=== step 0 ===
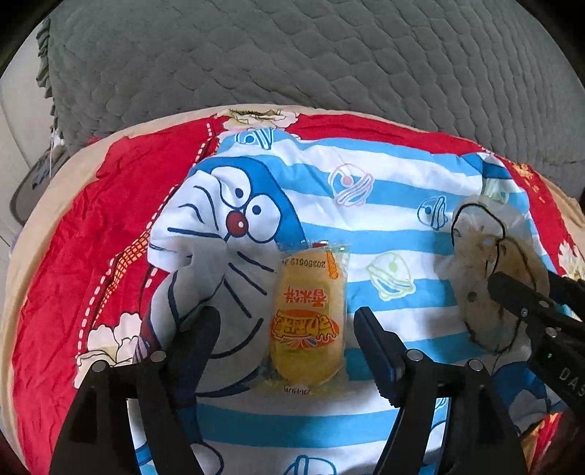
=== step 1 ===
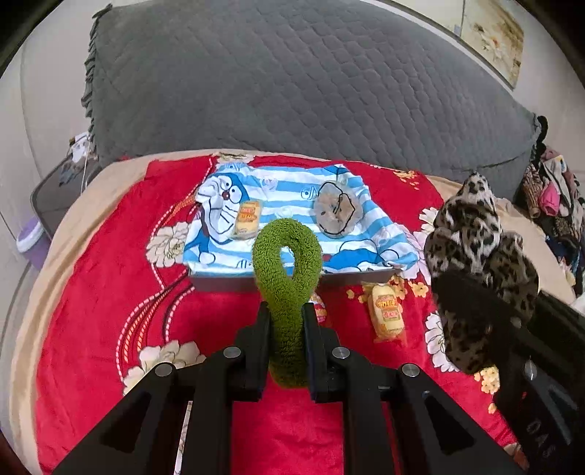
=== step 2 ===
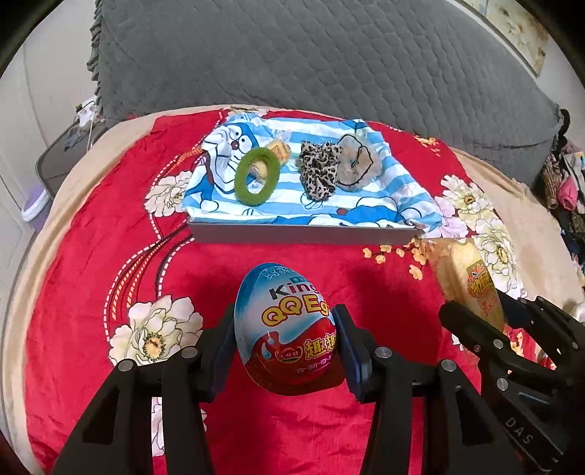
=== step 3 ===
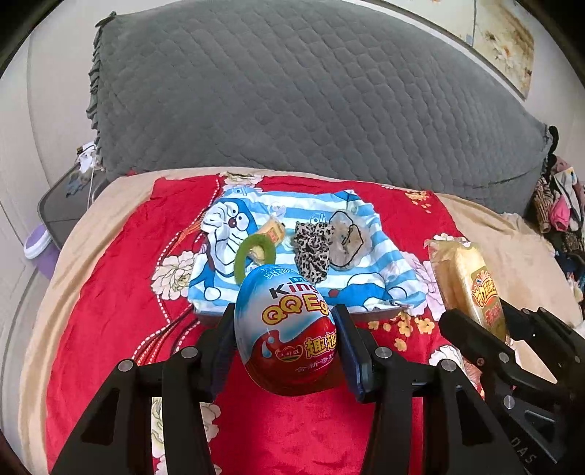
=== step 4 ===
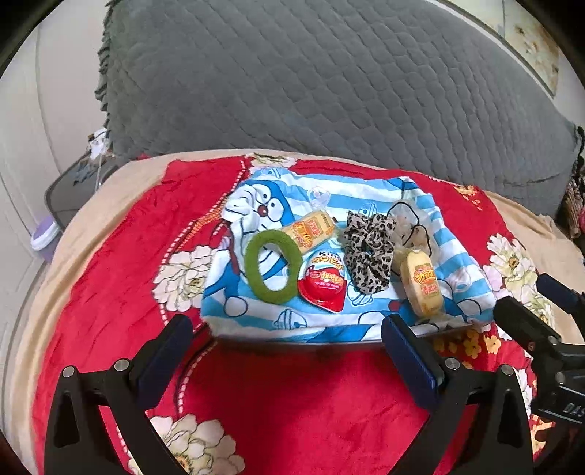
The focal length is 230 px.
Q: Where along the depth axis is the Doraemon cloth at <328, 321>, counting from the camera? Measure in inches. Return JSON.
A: {"result_in": 9.4}
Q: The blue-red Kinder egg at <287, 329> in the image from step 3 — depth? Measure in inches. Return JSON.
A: {"result_in": 3.5}
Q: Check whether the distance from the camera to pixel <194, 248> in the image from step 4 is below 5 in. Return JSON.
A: {"result": false}
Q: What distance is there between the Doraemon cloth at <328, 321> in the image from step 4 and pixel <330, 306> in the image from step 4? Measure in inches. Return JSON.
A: {"result_in": 0.9}
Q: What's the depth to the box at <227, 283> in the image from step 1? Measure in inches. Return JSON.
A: {"result_in": 11.4}
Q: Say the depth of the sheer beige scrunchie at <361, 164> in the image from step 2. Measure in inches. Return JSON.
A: {"result_in": 12.9}
